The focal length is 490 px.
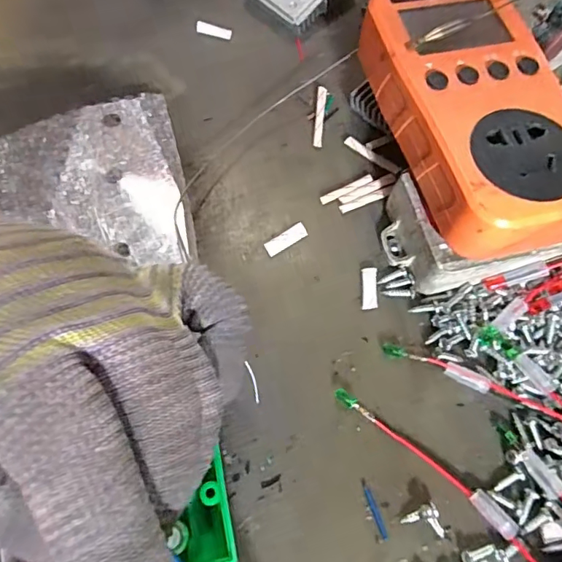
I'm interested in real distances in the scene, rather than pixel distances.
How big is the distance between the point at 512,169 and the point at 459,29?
70 millimetres

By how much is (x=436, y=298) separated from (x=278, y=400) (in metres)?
0.086

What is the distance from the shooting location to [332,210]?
0.808ft

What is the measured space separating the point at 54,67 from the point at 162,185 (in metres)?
0.115

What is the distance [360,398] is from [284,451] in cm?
3.9

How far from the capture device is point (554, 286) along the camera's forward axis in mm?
219

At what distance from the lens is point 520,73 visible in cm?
19.8

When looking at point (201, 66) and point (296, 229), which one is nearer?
point (296, 229)

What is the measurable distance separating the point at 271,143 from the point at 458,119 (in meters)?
0.103

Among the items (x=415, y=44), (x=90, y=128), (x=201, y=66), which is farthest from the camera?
(x=201, y=66)

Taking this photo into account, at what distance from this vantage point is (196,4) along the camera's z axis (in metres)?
0.284

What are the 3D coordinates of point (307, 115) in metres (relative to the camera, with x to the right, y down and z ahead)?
(0.015, -0.093, 0.266)

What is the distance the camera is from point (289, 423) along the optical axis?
0.214 metres

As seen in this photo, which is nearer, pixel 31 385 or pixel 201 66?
pixel 31 385

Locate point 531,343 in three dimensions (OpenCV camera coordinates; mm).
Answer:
(111, 27, 224)

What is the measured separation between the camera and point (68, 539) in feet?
0.325

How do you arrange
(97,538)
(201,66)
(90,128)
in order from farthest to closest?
1. (201,66)
2. (90,128)
3. (97,538)

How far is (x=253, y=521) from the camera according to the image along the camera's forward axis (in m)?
0.201

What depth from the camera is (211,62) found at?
273mm

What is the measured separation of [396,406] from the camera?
219 mm

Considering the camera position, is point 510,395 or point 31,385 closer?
point 31,385

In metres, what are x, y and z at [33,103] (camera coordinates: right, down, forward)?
(-0.135, -0.097, 0.257)

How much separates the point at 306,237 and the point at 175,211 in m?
0.065
